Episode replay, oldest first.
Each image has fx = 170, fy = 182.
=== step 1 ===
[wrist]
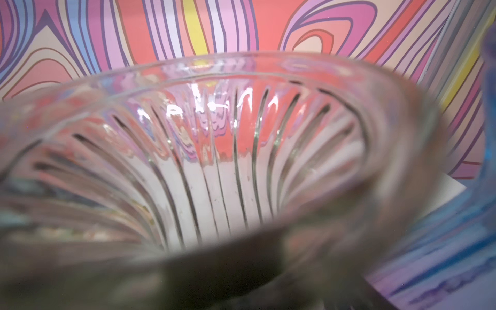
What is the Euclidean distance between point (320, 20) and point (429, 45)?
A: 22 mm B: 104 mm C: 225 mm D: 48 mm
C
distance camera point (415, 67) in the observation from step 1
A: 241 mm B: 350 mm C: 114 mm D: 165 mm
B
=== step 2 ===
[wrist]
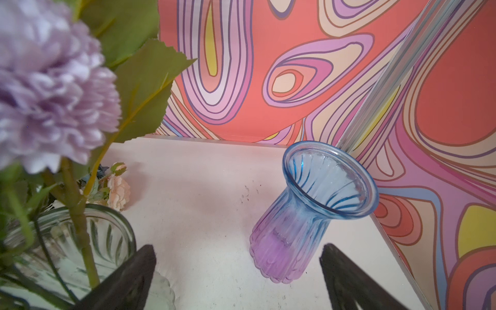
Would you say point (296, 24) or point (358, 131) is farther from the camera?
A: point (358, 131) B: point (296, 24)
A
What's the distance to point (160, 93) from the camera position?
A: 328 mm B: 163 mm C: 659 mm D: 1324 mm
B
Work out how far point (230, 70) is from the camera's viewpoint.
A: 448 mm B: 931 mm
A
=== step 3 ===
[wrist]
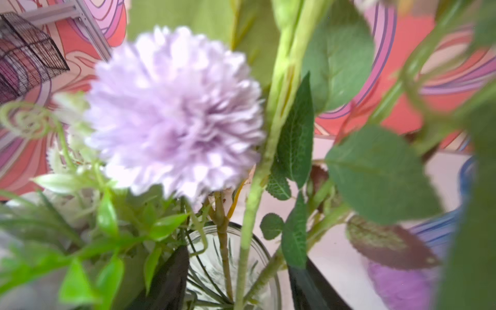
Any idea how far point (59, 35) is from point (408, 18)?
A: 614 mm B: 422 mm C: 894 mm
C
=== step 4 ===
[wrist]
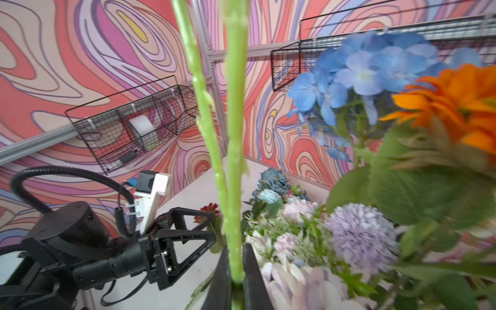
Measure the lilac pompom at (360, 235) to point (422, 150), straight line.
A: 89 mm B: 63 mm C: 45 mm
A
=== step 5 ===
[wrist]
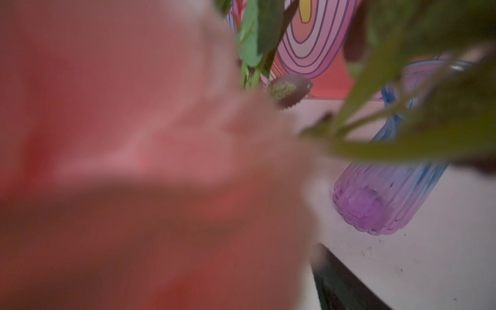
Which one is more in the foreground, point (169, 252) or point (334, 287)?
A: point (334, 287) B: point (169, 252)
A
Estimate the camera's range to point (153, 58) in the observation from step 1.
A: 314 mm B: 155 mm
A
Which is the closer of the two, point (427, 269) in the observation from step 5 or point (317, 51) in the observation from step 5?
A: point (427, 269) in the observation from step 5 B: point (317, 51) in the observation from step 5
A
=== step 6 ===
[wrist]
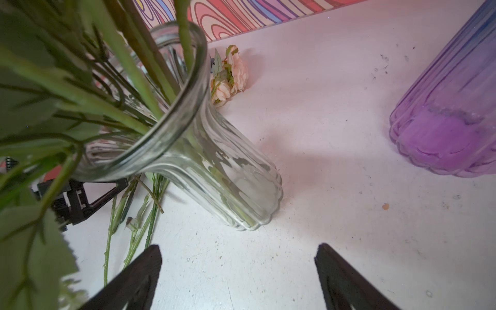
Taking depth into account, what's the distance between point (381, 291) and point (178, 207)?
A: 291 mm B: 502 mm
A
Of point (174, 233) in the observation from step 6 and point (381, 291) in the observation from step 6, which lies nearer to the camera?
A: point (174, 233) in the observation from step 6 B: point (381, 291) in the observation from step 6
B
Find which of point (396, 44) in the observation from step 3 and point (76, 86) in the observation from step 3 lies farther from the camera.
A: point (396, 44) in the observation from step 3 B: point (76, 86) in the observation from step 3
B
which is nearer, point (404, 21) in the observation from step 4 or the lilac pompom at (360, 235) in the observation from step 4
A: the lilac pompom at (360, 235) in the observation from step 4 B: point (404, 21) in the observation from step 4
A
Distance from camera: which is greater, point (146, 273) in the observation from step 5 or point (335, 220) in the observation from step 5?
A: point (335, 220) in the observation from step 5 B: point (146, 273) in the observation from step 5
A
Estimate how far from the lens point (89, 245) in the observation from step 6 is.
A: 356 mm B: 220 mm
A
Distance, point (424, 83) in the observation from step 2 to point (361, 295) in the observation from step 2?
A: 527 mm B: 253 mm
A
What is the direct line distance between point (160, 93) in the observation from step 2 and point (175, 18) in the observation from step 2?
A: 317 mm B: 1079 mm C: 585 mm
A
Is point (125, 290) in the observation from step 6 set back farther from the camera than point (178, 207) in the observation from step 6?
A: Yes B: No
B
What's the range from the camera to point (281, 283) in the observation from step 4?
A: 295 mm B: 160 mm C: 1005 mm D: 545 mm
B
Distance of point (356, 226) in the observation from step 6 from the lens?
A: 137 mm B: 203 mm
B
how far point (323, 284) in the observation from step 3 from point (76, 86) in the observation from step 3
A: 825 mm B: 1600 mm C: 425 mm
A
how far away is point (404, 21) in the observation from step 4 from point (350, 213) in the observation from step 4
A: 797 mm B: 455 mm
B
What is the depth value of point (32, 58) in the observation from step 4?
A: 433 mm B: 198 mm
A
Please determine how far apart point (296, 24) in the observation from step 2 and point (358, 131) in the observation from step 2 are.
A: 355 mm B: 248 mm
A
